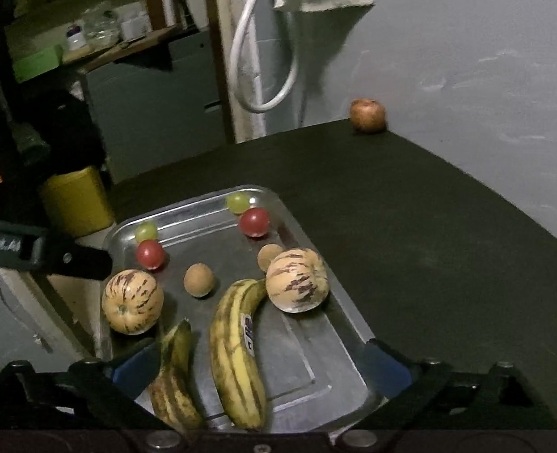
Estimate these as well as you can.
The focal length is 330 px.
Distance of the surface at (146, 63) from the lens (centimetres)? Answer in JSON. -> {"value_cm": 95.3}
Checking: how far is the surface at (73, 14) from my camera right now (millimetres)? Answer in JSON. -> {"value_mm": 1360}
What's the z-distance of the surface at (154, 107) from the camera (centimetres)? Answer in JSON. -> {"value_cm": 104.7}
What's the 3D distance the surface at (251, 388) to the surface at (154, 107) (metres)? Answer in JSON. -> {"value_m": 1.076}
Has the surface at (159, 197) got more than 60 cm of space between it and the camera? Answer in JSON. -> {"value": false}
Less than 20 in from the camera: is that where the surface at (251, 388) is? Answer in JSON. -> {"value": true}
